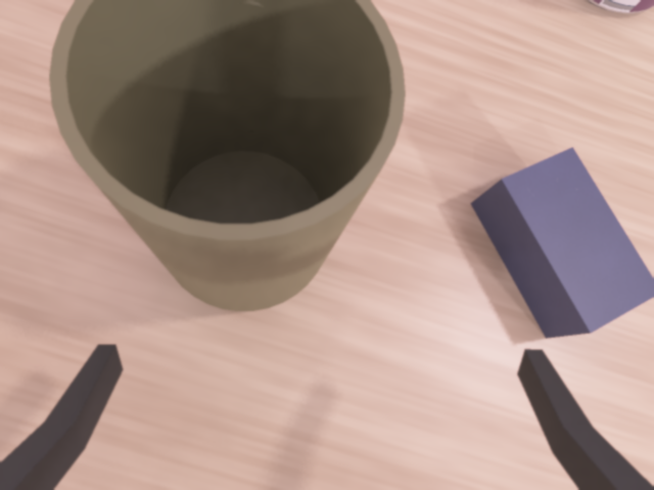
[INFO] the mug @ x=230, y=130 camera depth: 18.4 centimetres
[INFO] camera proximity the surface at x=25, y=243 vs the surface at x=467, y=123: The surface at x=25, y=243
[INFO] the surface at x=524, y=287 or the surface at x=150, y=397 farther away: The surface at x=524, y=287
